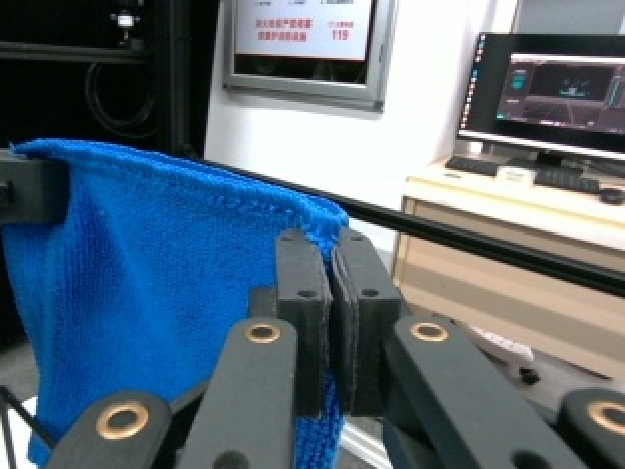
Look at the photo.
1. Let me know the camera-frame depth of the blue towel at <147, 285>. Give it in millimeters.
I'd estimate 164 mm.
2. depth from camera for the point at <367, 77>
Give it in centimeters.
The depth is 130.2 cm.
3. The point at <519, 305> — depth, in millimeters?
The point at <519, 305> sits about 1298 mm away.
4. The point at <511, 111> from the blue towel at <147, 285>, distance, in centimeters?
161.4 cm
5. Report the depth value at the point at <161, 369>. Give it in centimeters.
Approximately 16.7 cm.
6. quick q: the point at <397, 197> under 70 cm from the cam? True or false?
false
